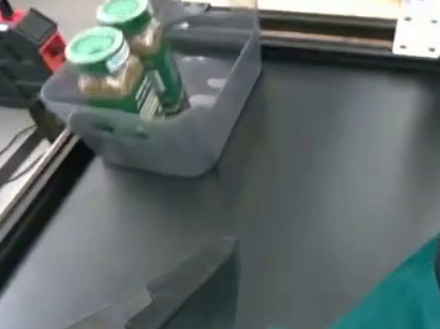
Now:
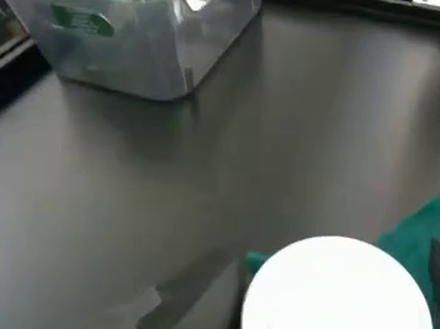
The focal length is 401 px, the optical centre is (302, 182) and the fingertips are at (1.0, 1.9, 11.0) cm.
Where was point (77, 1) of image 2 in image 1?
[118, 123]
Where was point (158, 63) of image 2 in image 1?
[184, 153]
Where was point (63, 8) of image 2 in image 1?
[106, 125]
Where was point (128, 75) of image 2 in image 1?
[160, 161]
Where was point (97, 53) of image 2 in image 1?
[134, 149]
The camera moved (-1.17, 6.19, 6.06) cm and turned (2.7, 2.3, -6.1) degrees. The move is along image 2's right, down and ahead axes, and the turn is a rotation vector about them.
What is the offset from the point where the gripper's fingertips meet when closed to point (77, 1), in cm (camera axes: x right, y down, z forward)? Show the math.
In image 1: (118, 123)
Lens distortion: small
With the camera's turn undone = (118, 123) rotated by (-2.7, -2.3, 6.1) degrees = (106, 121)
Disparity in y = 121 - 1 = 120 px
Pixels from centre = 121 - 182 = -61 px
Depth = (focal length * move down - pixels from centre * move ahead) / disparity = (401 * 6.19 - (-61) * 6.06) / 120 = (2482.19 - (-369.66)) / 120 = 2851.85 / 120 = 23.8 cm
Right of the camera ~ -13.6 cm
Down from the camera ~ -10.9 cm
Offset = (right, down, depth) - fingertips = (-13.6, -10.9, 23.8) - (1.0, 1.9, 11.0) = (-14.6, -12.8, 12.8) cm
Between the fingers? no
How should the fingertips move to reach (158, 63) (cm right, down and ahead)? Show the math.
In image 1: (184, 153)
Lens distortion: small
With the camera's turn undone = (184, 153) rotated by (-2.7, -2.3, 6.1) degrees = (170, 158)
Disparity in y = 158 - 63 = 95 px
Pixels from centre = 158 - 182 = -24 px
Depth = (focal length * move down - pixels from centre * move ahead) / disparity = (401 * 6.19 - (-24) * 6.06) / 95 = (2482.19 - (-145.44)) / 95 = 2627.63 / 95 = 27.7 cm
Right of the camera = (x - centre x) * depth / focal length = (158 - 302) * 27.7 / 401 = -9.9 cm
Down from the camera = (y - centre y) * depth / focal length = (63 - 182) * 27.7 / 401 = -8.2 cm
Offset = (right, down, depth) - fingertips = (-9.9, -8.2, 27.7) - (1.0, 1.9, 11.0) = (-10.9, -10.1, 16.7) cm
Between the fingers? no
